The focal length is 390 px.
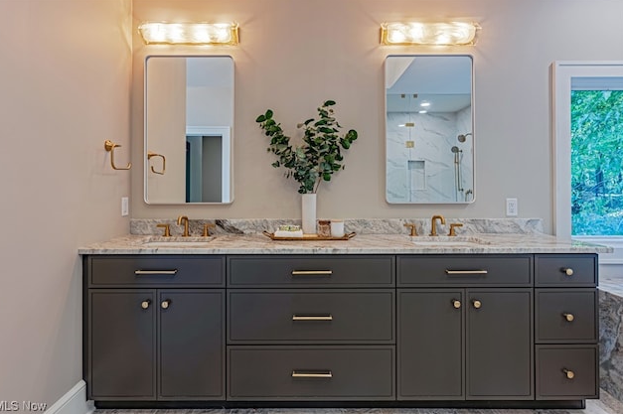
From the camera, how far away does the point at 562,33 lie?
2.49 meters

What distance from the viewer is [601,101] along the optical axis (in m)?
2.58

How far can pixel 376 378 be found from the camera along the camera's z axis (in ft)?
6.24

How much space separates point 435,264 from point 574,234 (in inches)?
53.1

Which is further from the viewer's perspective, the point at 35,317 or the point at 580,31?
the point at 580,31

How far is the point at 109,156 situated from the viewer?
2189 mm

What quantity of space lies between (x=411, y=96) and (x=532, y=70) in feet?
2.60

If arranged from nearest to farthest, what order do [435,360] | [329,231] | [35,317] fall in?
[35,317]
[435,360]
[329,231]

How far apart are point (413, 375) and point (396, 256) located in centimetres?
59

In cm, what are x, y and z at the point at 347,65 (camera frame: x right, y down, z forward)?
(23, -91, 249)

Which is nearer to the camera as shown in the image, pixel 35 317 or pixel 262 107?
pixel 35 317

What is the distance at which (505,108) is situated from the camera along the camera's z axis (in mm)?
2490

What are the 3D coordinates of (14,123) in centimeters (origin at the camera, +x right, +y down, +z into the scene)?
(-110, -31, 143)

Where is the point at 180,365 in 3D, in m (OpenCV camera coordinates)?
(-0.64, 0.77, 1.89)

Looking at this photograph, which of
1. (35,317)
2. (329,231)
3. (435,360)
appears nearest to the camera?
(35,317)

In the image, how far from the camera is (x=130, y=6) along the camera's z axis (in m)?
2.46

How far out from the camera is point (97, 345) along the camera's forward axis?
6.15ft

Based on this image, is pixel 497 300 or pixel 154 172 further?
pixel 154 172

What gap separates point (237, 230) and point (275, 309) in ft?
2.40

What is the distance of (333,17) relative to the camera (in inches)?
98.0

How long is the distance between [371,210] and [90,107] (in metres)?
1.68

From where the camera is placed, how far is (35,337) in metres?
1.56

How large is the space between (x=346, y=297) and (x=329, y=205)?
29.7 inches
